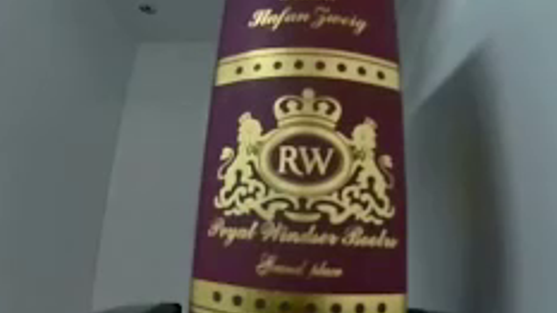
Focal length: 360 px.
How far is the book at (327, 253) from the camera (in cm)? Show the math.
True span ≈ 4.4 cm
Opposite edges: (195, 246), (405, 258)
Span in the image = √((405 − 195)² + (258 − 246)²) = 210 px
Distance = focal length × true span / span in the image = 360 × 4.4 / 210 = 7.5 cm
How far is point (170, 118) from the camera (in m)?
0.325
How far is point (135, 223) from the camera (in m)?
0.299
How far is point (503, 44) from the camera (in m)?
0.122
